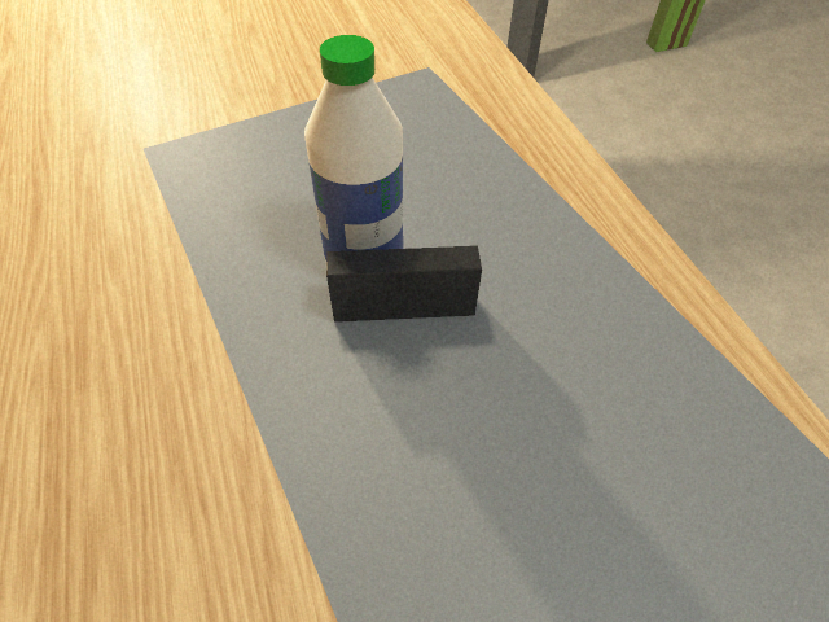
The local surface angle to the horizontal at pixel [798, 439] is 2°.
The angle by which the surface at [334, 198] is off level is 90°.
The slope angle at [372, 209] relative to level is 90°.
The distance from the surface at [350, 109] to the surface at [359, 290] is 11.9 cm.
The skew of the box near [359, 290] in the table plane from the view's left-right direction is 4°.
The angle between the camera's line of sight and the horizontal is 53°.
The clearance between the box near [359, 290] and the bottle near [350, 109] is 0.6 cm.
